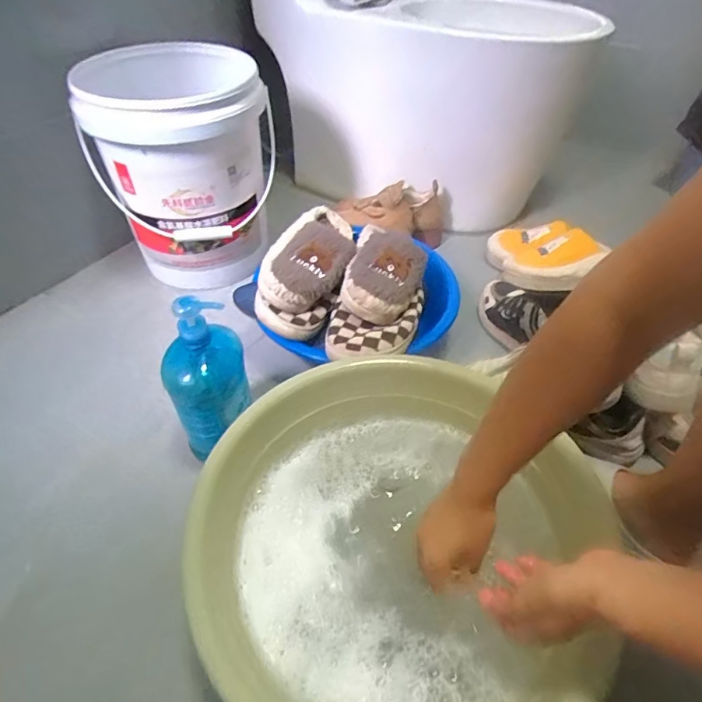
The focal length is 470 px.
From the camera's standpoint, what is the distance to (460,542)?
0.449 metres

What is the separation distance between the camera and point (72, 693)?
1.628 feet

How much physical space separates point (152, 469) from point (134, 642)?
208mm

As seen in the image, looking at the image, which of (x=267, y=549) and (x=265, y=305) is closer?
(x=267, y=549)

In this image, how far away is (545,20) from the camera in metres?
0.822

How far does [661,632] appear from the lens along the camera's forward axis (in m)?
0.276

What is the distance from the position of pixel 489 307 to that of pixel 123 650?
0.716m

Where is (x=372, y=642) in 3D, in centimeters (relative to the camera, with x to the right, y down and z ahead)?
(2.0, 27.4, 44.5)

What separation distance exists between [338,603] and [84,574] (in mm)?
321

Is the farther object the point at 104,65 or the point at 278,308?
the point at 104,65

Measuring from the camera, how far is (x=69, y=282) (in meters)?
0.923

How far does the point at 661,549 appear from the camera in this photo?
539 millimetres

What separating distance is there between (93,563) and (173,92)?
0.838m

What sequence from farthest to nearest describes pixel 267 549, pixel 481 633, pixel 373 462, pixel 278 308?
pixel 278 308 → pixel 373 462 → pixel 267 549 → pixel 481 633

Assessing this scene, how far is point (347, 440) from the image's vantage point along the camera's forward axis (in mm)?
615

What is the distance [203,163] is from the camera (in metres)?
0.742

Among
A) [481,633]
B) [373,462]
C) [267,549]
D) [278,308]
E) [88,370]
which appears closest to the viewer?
[481,633]

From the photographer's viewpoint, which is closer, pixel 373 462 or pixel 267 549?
pixel 267 549

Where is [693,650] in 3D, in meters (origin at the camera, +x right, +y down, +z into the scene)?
(0.189, 0.165, 0.261)

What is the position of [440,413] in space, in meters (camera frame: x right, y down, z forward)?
(0.115, 0.081, 0.607)

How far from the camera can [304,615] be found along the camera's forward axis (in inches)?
18.12

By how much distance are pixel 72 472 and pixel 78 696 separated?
10.42 inches

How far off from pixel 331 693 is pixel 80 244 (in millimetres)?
913
